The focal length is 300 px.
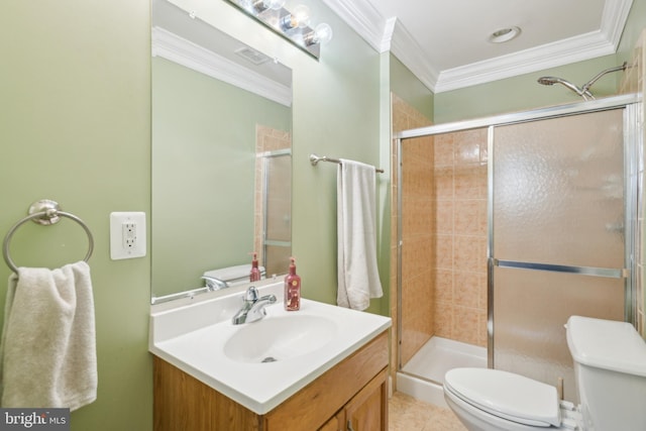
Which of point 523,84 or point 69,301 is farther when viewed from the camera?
point 523,84

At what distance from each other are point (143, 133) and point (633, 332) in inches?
79.8

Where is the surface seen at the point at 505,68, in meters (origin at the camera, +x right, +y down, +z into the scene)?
(1.47, -1.19, 2.46)

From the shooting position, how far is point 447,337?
2.82 m

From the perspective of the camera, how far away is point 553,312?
5.60 ft

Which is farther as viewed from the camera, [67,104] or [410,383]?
[410,383]

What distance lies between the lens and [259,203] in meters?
1.28

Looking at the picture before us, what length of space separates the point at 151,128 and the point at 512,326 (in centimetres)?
209

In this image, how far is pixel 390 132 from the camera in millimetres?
2078

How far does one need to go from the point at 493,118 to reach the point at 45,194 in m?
2.07

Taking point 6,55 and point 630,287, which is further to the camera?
point 630,287

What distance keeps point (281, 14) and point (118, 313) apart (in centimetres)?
128

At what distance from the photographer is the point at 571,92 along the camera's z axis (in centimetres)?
225

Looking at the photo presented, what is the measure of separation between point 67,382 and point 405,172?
6.92 feet

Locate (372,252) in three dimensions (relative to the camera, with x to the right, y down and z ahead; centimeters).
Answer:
(29, 22, 178)

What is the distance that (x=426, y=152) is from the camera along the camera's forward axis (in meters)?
2.71

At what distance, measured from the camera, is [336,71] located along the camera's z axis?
1.67m

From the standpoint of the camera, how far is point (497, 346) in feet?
6.12

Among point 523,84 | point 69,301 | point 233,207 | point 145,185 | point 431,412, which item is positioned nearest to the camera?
point 69,301

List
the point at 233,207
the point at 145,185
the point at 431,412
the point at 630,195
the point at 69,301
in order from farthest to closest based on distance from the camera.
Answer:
the point at 431,412 > the point at 630,195 > the point at 233,207 > the point at 145,185 > the point at 69,301

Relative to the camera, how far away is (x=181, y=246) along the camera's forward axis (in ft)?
3.37

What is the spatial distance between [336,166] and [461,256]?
5.74ft

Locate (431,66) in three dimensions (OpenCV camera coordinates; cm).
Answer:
(90, -124, 254)
